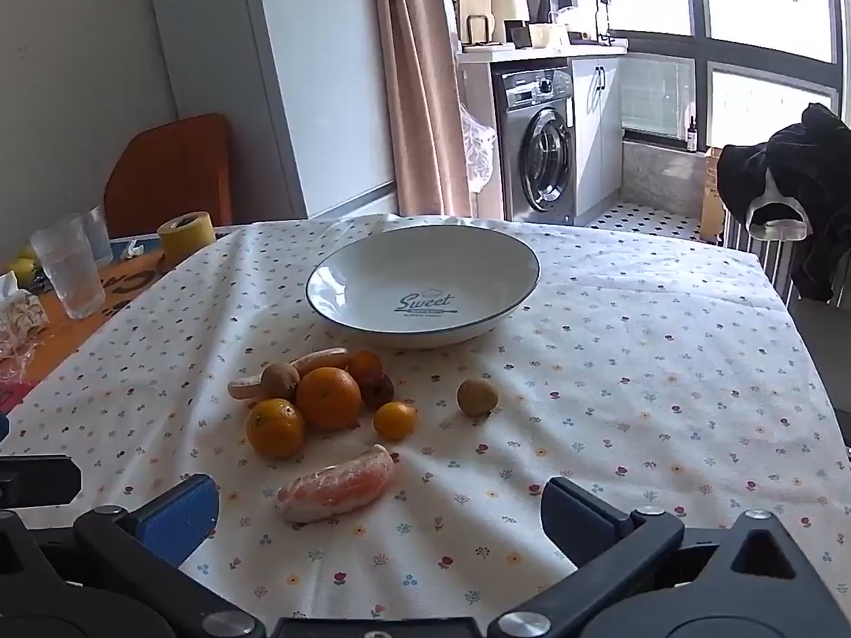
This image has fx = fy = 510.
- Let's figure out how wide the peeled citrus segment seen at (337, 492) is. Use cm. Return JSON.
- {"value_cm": 2.9}
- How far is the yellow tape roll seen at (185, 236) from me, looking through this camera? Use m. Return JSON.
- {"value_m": 0.657}
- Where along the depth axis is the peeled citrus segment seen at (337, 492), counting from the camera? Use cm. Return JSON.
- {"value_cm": 27.7}
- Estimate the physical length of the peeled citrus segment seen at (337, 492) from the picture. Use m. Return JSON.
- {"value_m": 0.073}
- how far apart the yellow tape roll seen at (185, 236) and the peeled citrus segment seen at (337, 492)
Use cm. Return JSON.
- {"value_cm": 51.6}
